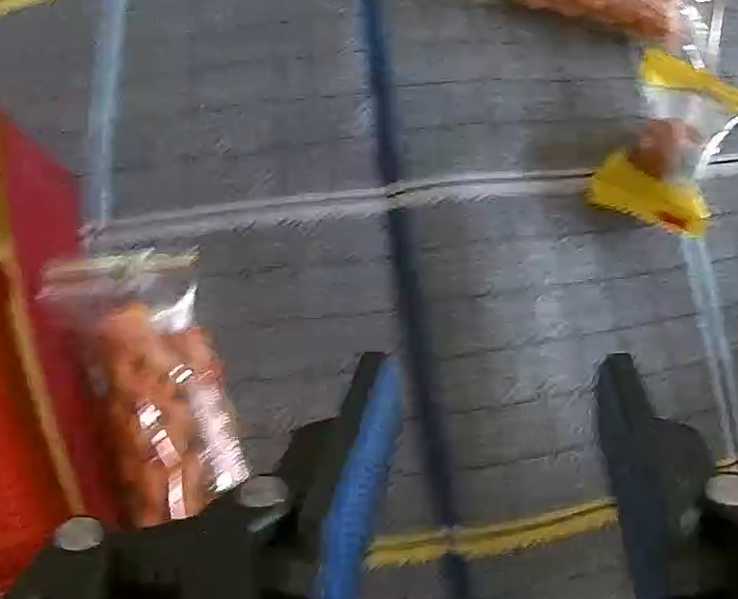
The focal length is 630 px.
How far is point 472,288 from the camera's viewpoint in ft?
0.648

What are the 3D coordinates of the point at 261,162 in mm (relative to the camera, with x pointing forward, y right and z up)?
(207, -37, 45)

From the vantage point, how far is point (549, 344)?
0.194 m

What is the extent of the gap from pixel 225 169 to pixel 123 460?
0.330 feet

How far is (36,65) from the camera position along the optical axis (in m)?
0.216

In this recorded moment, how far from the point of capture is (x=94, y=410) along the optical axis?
160mm

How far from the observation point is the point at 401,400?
0.192 meters

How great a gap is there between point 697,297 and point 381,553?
0.135 m

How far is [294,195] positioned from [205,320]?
50mm

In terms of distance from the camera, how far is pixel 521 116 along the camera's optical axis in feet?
0.684

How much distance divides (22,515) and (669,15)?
0.284 metres

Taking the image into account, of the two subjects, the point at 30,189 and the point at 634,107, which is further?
the point at 634,107

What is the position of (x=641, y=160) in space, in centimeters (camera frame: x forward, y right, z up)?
(19.1, 8.9, 4.5)

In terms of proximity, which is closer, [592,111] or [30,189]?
[30,189]

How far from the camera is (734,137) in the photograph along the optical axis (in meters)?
0.207

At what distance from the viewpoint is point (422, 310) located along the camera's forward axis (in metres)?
0.197

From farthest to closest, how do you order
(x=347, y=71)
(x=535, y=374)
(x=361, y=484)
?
(x=347, y=71), (x=535, y=374), (x=361, y=484)

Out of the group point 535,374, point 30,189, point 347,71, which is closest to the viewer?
point 30,189

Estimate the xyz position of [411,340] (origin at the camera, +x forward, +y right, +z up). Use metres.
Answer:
(0.195, 0.013, -0.013)

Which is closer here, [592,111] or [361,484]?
[361,484]

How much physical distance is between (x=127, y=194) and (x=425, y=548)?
5.88 inches

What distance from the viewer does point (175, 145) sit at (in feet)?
0.684

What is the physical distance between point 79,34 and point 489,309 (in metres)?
0.189
